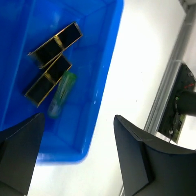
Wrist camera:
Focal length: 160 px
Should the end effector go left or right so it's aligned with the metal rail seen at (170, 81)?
right
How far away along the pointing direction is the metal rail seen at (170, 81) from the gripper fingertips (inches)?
~8.4 inches
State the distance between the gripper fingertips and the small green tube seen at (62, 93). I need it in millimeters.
~74 millimeters
